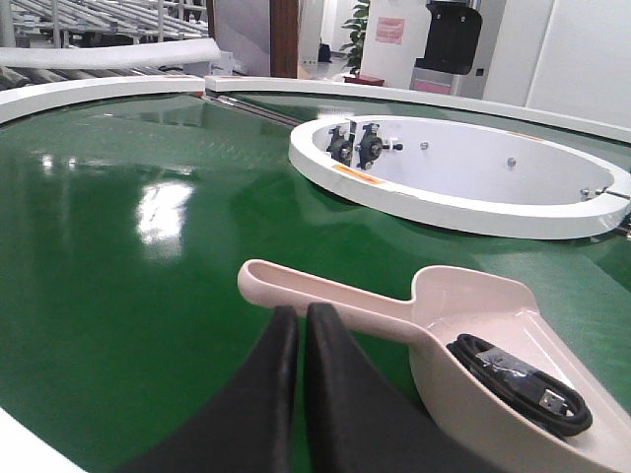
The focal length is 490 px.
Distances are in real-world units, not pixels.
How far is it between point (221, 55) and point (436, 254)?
1.522m

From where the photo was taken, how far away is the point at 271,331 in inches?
4.06

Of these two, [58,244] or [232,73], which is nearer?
[58,244]

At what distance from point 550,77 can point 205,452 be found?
3828mm

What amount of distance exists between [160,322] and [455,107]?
1.459 meters

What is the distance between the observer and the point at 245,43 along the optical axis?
81.04 inches

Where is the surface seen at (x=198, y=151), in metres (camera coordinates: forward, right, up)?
(0.832, -0.177, 0.107)

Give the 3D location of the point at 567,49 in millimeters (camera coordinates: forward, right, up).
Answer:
(3234, 1746, 1082)

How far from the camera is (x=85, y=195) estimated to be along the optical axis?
0.600 meters

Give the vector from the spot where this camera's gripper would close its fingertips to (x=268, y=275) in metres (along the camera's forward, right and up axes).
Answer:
(0.181, -0.021, -0.008)

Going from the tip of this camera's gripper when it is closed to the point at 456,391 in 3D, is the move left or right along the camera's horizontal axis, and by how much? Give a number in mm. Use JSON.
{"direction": "right", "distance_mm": 89}

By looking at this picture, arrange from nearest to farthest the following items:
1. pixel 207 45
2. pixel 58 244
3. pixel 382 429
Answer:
pixel 382 429 → pixel 58 244 → pixel 207 45

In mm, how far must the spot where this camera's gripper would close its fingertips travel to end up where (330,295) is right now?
191

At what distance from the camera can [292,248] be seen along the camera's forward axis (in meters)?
0.533

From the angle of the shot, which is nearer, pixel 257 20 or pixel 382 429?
pixel 382 429

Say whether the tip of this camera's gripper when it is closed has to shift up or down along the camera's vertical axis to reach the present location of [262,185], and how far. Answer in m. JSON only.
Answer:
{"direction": "up", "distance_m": 0.071}

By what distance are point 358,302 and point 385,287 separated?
0.564 ft

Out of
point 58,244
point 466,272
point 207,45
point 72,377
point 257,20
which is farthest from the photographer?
point 257,20

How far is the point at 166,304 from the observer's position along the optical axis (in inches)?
16.16

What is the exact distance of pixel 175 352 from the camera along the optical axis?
1.168 ft

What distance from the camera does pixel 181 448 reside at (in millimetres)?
62

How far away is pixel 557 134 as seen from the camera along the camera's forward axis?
4.647ft

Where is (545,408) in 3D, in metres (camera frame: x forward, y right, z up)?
(0.319, 0.158, -0.127)

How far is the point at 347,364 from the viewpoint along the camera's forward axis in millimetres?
87

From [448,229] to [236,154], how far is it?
0.386 metres

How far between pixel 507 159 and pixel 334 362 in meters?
1.122

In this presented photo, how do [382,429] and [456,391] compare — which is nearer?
[382,429]
